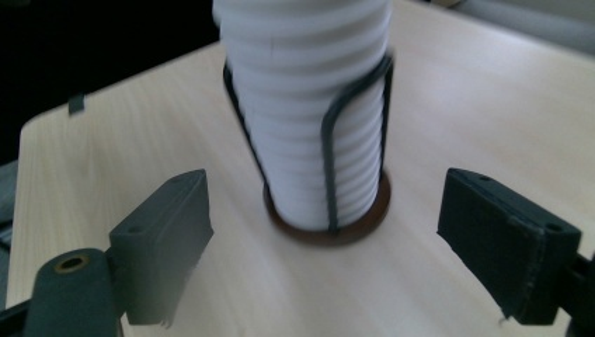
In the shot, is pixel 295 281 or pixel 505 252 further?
pixel 295 281

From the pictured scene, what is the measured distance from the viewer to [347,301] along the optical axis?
0.676 feet

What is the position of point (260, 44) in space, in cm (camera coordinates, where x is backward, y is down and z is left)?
(-13.1, -5.3, 1.6)

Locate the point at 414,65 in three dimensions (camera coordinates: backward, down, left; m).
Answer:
(-0.374, -0.126, -0.145)

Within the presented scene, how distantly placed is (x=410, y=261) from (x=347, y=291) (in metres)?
0.050

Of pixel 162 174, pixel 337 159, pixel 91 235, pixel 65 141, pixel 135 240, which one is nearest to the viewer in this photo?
pixel 135 240

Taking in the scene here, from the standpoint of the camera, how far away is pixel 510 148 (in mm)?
271

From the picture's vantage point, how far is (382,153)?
23.0 cm

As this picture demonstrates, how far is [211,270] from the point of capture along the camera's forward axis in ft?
0.772

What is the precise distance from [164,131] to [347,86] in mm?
284

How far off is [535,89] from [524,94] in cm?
1.5

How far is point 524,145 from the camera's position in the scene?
0.889 ft

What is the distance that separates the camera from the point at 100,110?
0.416 meters

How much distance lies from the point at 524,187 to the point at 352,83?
0.192m

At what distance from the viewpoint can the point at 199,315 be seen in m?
0.214

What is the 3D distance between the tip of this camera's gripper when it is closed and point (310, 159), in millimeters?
64

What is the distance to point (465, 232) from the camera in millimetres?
81

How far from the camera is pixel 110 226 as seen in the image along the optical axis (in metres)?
0.279

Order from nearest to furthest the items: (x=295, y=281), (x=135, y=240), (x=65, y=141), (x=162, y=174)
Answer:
(x=135, y=240) → (x=295, y=281) → (x=162, y=174) → (x=65, y=141)

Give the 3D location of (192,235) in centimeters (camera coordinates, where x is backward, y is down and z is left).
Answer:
(-7.9, 1.7, 2.7)

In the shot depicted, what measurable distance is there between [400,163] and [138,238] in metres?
0.252

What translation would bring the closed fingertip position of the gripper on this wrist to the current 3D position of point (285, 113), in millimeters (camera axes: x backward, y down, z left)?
(-44, -35, 15)

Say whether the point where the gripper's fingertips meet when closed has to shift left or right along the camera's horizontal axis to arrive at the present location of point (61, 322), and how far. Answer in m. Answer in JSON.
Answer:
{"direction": "left", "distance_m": 0.044}

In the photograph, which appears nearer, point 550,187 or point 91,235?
point 550,187

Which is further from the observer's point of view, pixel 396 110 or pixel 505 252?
pixel 396 110

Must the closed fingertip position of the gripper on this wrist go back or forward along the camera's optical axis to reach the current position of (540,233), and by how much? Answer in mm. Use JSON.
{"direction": "back", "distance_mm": 52}

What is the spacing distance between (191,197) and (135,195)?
26.0 centimetres
